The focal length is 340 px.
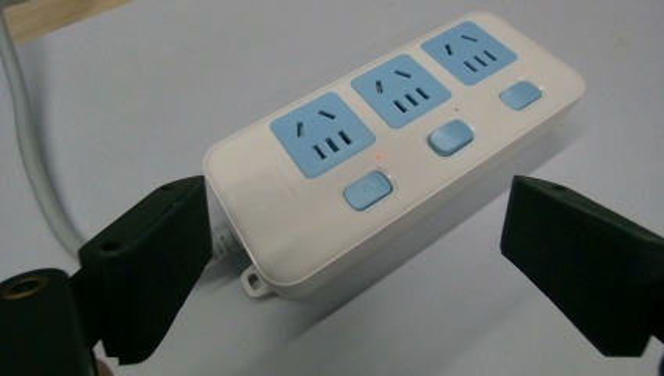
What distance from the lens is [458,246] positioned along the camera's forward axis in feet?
0.485

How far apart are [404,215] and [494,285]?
0.168ft

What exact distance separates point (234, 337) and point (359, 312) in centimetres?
5.1

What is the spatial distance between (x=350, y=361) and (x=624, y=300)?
0.091 metres

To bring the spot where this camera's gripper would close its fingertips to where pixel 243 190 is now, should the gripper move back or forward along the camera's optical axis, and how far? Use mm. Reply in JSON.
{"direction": "forward", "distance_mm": 21}

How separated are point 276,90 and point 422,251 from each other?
119 millimetres

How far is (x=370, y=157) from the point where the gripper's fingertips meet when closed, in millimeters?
29

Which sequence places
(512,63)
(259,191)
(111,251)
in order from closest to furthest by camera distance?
(111,251) < (259,191) < (512,63)

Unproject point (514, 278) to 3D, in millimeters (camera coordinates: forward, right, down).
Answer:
(141, 76, 37)

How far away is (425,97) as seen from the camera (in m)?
0.149

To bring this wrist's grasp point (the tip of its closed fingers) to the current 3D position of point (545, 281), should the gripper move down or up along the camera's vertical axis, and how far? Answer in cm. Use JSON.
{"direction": "down", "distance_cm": 2.2}

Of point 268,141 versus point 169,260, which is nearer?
point 169,260

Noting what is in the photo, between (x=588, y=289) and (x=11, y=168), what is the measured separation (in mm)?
248

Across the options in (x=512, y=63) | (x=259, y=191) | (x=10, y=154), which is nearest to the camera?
(x=259, y=191)

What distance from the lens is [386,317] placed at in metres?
0.136

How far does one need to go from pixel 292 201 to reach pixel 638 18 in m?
0.246

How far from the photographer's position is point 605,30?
20.6 cm

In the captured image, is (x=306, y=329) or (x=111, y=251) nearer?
(x=111, y=251)

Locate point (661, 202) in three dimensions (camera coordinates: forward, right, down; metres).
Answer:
(0.154, 0.150, 0.007)

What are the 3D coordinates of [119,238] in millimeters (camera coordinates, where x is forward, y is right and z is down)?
(66, -42, 10)

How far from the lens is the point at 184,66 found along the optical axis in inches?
8.08

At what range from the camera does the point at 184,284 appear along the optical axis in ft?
0.269

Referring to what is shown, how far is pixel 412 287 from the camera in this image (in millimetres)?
141

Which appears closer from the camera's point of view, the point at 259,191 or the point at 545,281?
the point at 545,281

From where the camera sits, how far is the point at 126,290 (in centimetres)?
6.2

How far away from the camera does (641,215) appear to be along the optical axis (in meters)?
0.151

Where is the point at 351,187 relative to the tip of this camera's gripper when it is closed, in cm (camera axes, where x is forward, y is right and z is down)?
(1.9, -0.2, -0.2)
